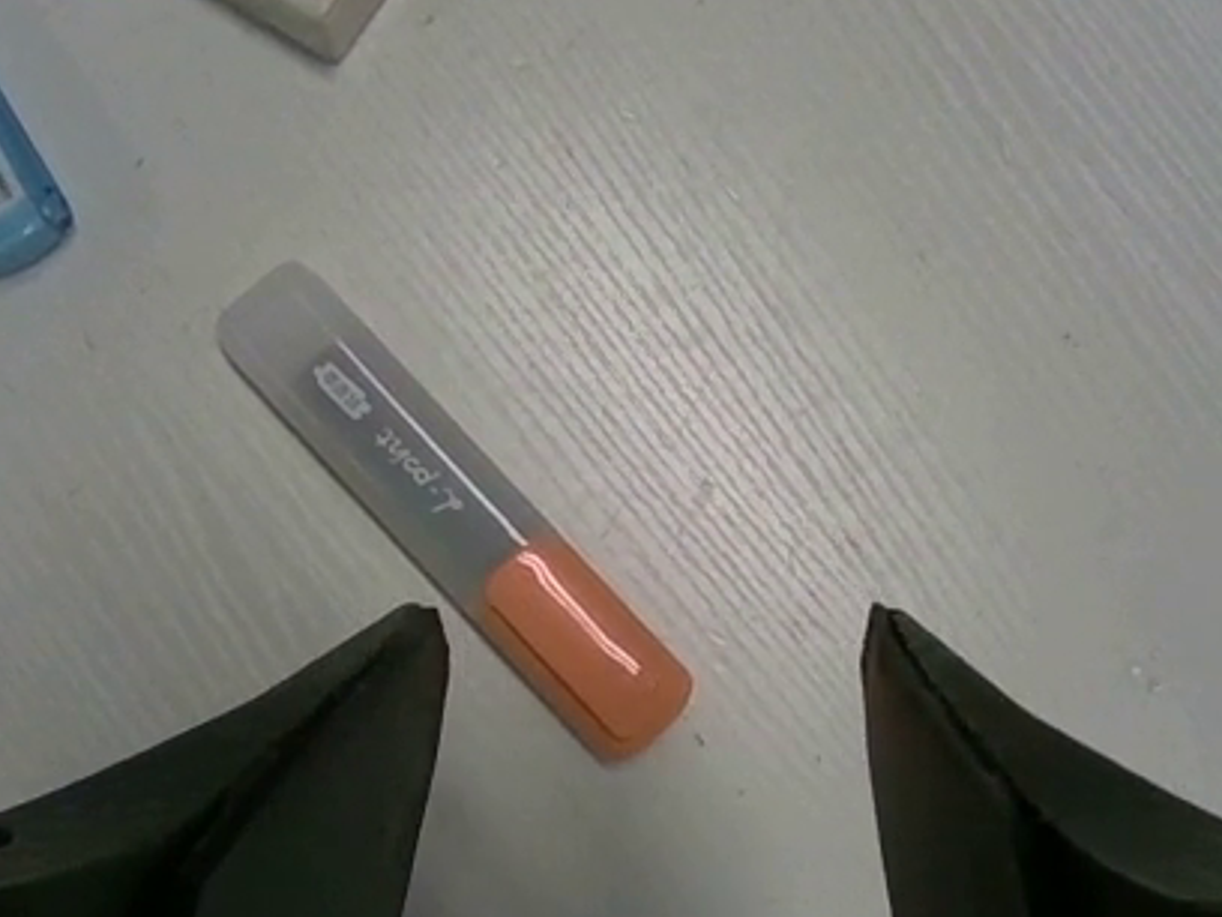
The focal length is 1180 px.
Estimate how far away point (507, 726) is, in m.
0.238
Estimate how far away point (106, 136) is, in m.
0.236
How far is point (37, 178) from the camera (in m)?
0.225
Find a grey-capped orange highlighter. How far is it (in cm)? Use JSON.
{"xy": [597, 666], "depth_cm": 22.5}
